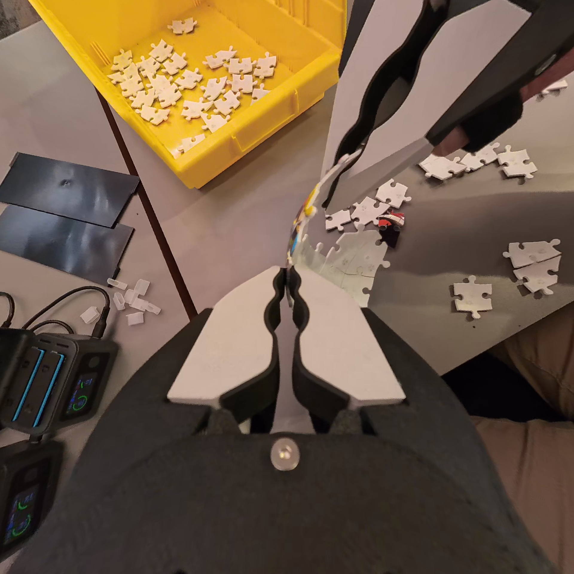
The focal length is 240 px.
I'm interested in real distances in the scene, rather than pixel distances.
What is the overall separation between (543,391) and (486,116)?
365 mm

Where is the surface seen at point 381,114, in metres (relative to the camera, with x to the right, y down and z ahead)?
(0.053, -0.097, 0.135)

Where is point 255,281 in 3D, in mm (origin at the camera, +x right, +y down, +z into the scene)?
(-14, -3, 111)

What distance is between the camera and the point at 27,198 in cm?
30.8

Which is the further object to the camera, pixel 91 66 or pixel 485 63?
pixel 91 66

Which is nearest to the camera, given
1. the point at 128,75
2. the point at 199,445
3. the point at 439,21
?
the point at 199,445

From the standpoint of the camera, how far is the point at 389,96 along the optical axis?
0.130 m

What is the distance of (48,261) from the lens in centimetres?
28.3

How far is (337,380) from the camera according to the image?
0.067 m

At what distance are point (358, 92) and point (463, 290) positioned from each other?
184 millimetres

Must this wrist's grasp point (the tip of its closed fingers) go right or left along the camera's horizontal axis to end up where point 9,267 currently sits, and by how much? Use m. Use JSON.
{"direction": "left", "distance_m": 0.332}

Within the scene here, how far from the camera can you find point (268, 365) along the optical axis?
0.072 m

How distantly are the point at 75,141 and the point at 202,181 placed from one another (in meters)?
0.222

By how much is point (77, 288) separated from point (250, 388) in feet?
0.970

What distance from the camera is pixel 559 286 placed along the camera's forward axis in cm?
20.9

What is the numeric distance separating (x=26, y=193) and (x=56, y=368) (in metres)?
0.263

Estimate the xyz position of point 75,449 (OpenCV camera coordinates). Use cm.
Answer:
(-20.2, 15.5, 23.0)

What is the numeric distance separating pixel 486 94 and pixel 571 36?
0.021 meters

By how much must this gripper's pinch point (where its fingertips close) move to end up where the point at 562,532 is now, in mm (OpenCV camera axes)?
(232, 217, 60)

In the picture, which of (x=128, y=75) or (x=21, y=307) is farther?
(x=128, y=75)

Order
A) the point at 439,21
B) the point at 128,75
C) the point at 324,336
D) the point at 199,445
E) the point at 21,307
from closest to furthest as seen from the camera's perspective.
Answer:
the point at 199,445, the point at 324,336, the point at 439,21, the point at 21,307, the point at 128,75

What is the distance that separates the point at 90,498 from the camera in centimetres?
4.6

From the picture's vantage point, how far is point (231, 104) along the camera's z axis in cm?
29.2

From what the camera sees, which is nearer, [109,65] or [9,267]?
[9,267]

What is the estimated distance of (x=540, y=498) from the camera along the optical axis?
219mm

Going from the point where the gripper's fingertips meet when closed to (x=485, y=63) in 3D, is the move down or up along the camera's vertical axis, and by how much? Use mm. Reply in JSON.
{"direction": "up", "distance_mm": 71}

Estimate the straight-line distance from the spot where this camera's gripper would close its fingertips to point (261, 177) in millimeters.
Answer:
172
